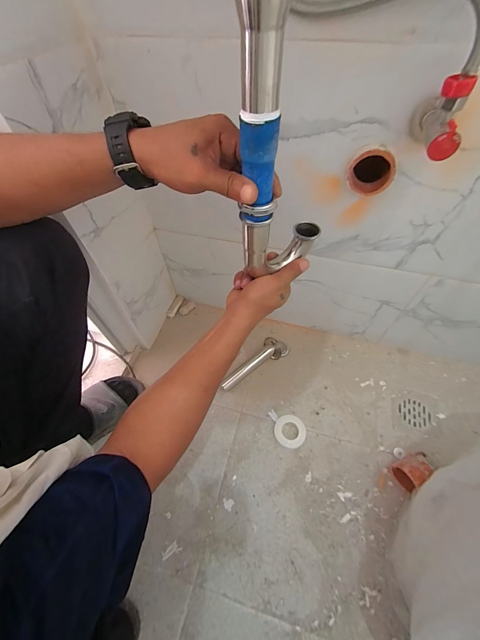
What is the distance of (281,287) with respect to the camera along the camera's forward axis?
36.7cm

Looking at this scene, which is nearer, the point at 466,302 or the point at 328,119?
the point at 328,119

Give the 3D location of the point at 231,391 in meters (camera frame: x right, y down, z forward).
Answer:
(-0.022, 0.175, 0.647)

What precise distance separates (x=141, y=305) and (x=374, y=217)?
512mm

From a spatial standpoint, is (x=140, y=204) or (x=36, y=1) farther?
(x=140, y=204)

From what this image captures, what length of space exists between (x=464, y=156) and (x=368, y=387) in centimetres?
48.3

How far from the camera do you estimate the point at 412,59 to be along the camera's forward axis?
0.290 meters

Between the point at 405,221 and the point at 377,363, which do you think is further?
the point at 377,363

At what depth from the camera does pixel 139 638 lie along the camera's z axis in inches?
16.75

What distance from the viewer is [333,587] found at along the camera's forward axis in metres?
0.450

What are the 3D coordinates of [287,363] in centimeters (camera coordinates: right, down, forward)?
(12.4, 11.4, 68.9)

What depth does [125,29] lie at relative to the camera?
0.337 m

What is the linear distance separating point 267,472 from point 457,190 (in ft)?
1.921

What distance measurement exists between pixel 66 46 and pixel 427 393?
2.978ft

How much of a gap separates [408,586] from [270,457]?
0.285 meters

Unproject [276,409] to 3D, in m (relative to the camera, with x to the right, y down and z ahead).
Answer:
(0.085, 0.211, 0.619)

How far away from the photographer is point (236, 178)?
0.844ft

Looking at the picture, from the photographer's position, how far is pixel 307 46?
30.0 centimetres

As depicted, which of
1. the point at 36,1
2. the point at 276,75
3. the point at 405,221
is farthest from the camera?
the point at 405,221

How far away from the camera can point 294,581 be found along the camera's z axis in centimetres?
45.5

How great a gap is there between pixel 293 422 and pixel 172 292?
47.0 centimetres

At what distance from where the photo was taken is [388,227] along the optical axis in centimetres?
44.8

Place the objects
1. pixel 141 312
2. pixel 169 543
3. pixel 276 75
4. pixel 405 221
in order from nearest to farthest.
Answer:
1. pixel 276 75
2. pixel 405 221
3. pixel 169 543
4. pixel 141 312
